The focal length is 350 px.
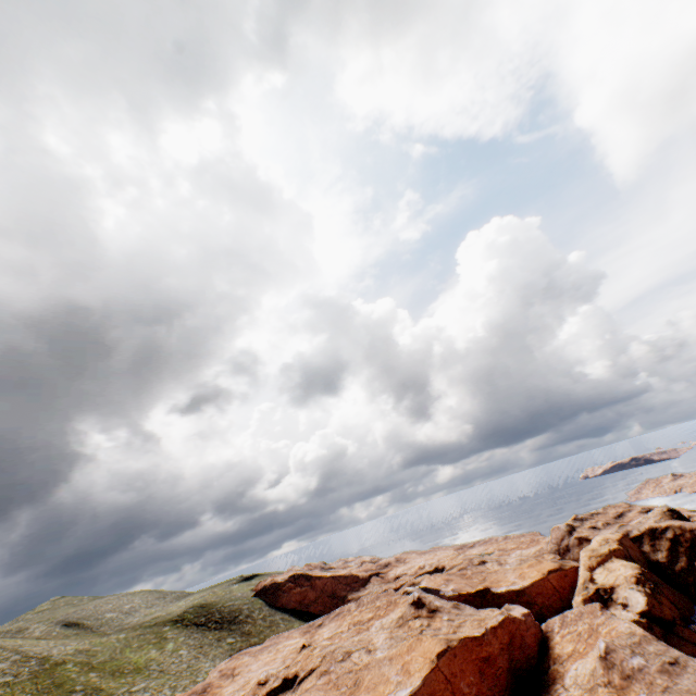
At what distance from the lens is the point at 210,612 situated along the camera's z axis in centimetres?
6881

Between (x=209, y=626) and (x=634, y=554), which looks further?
(x=209, y=626)

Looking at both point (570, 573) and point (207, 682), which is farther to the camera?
point (570, 573)

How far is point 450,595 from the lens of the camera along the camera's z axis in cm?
5925

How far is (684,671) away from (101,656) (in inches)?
3082

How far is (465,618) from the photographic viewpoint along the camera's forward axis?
1964 inches

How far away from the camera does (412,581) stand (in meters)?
66.7

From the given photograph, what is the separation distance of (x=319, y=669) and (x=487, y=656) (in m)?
19.7

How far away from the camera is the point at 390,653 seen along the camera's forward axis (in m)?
41.5

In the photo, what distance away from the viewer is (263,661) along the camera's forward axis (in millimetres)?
50938

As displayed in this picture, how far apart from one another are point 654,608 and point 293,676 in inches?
1888

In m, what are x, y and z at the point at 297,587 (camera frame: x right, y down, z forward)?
(-11.11, 52.67, 76.44)

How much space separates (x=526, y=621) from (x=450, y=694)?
1755 centimetres

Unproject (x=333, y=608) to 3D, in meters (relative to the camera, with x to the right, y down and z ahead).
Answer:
(-3.06, 54.26, 72.50)

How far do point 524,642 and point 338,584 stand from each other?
4424 cm

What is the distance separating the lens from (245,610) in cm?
6894

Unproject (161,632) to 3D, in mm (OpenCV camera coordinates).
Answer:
(-34635, 52811, 64625)

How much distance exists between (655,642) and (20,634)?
113 metres

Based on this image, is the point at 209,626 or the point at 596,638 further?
the point at 209,626

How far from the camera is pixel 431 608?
52.8m

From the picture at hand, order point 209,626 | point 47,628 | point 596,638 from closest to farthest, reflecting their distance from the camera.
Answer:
1. point 596,638
2. point 209,626
3. point 47,628

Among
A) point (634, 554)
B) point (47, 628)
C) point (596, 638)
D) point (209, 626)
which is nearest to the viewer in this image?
point (596, 638)

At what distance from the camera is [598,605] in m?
42.6
